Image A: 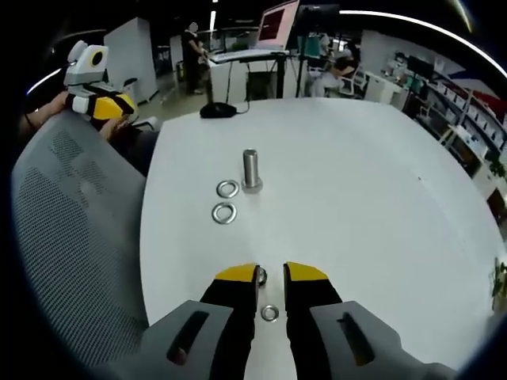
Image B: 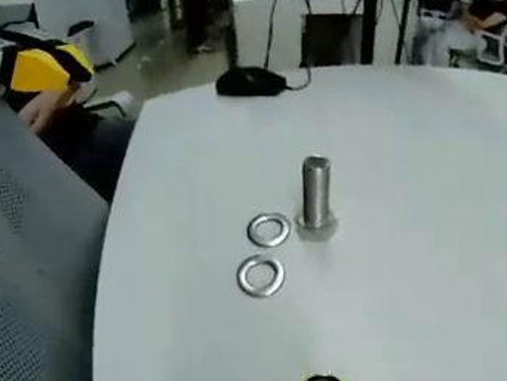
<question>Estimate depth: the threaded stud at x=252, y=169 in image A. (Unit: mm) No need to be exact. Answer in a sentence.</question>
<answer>As far as I can tell, the threaded stud at x=252, y=169 in image A is 227 millimetres from the camera.</answer>
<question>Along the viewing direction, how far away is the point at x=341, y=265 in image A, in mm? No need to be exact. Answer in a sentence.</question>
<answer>The point at x=341, y=265 in image A lies at roughly 180 millimetres from the camera.</answer>
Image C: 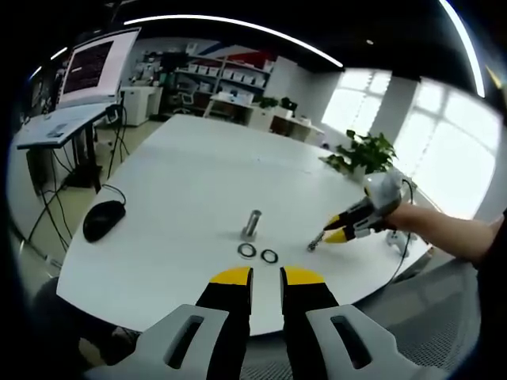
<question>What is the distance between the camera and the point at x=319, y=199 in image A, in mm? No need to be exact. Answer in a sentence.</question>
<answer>The distance between the lens and the point at x=319, y=199 in image A is 251 millimetres.</answer>
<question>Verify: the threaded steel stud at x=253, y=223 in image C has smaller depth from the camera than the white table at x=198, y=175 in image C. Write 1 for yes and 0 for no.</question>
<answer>1</answer>
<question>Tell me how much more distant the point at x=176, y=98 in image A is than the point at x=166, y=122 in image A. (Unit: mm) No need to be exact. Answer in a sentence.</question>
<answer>The range offset of the point at x=176, y=98 in image A beyond the point at x=166, y=122 in image A is 2387 millimetres.</answer>
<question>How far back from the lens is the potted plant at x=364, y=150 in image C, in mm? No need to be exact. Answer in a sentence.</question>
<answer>The potted plant at x=364, y=150 in image C sits 860 millimetres from the camera.</answer>
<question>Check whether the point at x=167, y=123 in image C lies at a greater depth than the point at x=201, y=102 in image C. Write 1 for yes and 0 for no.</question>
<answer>0</answer>
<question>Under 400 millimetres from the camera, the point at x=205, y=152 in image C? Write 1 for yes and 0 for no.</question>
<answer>0</answer>
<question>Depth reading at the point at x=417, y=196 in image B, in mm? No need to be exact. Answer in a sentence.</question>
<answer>The point at x=417, y=196 in image B lies at roughly 267 millimetres from the camera.</answer>
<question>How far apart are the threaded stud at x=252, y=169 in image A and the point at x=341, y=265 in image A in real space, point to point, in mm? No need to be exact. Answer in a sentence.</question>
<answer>The distance from the threaded stud at x=252, y=169 in image A to the point at x=341, y=265 in image A is 175 millimetres.</answer>
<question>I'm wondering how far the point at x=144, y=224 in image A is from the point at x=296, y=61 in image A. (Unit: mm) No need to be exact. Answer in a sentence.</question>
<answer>The 3D distance between the point at x=296, y=61 in image A and the point at x=144, y=224 in image A comes to 2161 millimetres.</answer>
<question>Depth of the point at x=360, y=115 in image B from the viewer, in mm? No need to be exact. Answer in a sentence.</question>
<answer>The camera is separated from the point at x=360, y=115 in image B by 394 millimetres.</answer>
